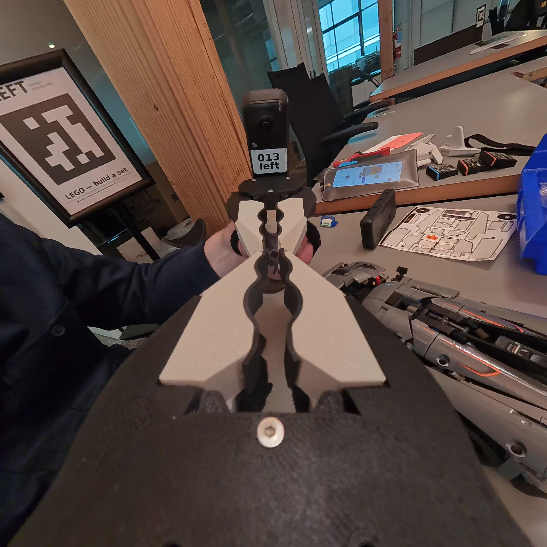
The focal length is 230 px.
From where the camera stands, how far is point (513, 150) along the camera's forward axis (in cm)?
44.9

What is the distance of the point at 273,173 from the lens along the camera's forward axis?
271mm

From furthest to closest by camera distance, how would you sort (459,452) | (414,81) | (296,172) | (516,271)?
(296,172) → (414,81) → (516,271) → (459,452)

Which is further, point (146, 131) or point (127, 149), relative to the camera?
point (127, 149)

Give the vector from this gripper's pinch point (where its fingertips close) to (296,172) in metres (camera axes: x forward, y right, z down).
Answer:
(3.165, 0.327, -1.449)

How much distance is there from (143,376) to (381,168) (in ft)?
1.99

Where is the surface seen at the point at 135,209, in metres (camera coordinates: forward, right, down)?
(2.942, -1.773, -0.820)

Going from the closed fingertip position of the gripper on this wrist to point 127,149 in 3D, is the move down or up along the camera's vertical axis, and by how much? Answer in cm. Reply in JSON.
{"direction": "up", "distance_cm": 31.7}

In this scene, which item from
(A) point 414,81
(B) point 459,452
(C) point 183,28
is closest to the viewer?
(B) point 459,452

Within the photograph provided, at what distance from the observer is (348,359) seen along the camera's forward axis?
0.227 ft

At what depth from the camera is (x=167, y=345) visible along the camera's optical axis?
0.07 m

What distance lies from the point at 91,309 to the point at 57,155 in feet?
1.48

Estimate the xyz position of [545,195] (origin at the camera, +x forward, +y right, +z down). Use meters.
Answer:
(0.338, 0.401, -0.115)

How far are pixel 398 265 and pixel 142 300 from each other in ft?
1.42

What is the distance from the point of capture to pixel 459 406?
164mm

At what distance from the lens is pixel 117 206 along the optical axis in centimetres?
66.9

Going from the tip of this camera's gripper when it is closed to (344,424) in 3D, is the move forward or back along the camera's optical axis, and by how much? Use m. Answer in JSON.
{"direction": "back", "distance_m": 0.102}

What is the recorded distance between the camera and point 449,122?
73.7 centimetres

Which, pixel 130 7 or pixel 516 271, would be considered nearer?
pixel 516 271

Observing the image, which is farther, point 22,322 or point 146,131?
point 146,131

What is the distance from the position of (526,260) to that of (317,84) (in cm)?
190.0

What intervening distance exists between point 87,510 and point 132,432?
0.046ft

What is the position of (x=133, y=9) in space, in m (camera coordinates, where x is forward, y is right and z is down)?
(0.381, -0.232, -0.438)

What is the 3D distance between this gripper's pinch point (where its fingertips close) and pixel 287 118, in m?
0.15

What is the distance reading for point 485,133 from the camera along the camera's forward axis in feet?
1.89

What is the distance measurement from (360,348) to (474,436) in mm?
168

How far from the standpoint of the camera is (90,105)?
558 millimetres
